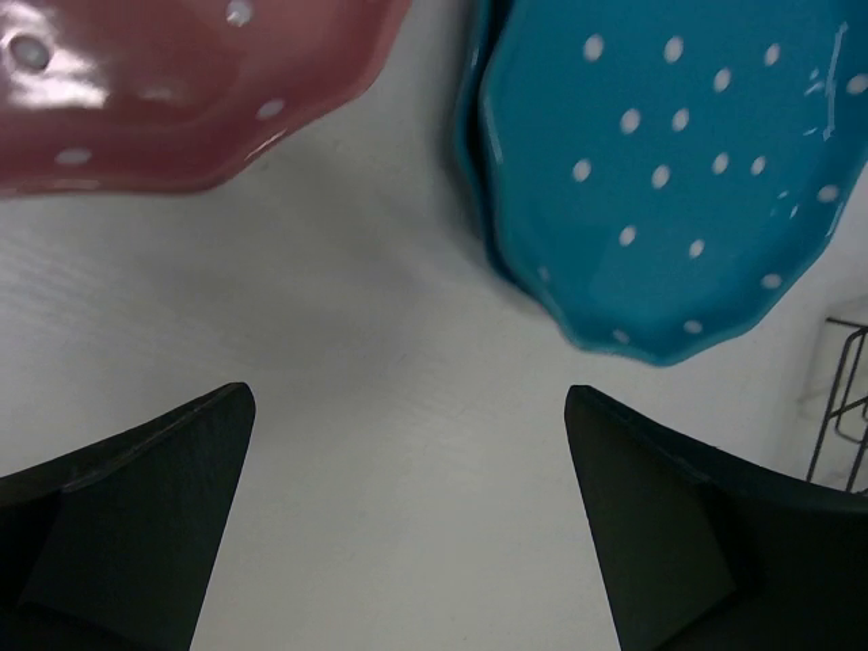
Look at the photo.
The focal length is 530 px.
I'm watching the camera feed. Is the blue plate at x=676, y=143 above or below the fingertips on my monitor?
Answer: above
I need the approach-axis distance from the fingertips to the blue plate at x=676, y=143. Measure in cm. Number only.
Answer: 11.1
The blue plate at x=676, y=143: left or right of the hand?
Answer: right
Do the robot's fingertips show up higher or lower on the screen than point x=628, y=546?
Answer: higher
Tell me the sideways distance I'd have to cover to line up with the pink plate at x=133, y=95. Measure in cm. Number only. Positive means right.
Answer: -6.7
